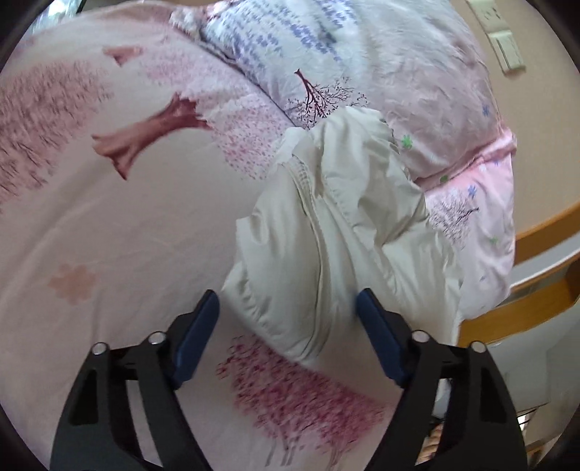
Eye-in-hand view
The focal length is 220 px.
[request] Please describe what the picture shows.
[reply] A black two-fingered gripper is positioned near a folded, cream-coloured garment lying on a pink floral bedsheet, with patterned pillows behind it.
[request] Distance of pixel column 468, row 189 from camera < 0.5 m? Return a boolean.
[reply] true
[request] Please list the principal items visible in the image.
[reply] Patterned bedsheet, pillows, pale garment, black gripper fingers, wall switch
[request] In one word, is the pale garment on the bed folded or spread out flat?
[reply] Folded
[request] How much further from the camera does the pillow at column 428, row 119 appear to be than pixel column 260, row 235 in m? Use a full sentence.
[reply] Compared with pixel column 260, row 235, the pillow at column 428, row 119 is farther from the lens by 0.155 m.
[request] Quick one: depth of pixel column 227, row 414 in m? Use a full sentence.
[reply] Seen from the camera, pixel column 227, row 414 lies at a depth of 0.095 m.
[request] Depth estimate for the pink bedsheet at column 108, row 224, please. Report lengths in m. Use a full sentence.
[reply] The camera is separated from the pink bedsheet at column 108, row 224 by 0.086 m.
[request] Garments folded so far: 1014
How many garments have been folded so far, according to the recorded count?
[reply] According to the recorded count, 1014 garments have been folded so far.
